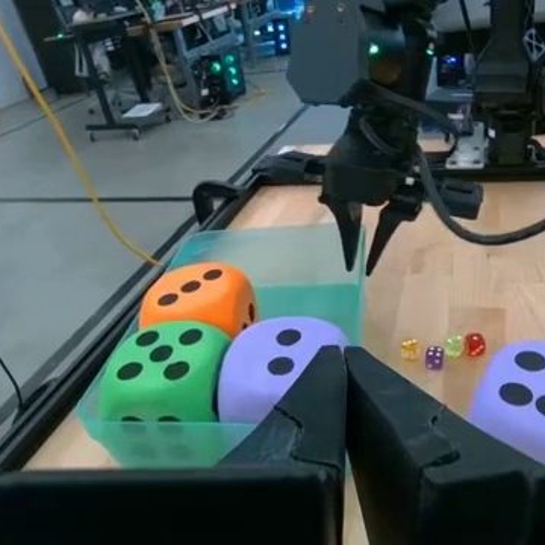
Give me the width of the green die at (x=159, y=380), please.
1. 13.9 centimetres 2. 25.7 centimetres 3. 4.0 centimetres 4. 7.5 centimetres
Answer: 4
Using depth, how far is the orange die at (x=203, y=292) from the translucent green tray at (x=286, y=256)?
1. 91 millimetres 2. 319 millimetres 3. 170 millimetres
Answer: 3
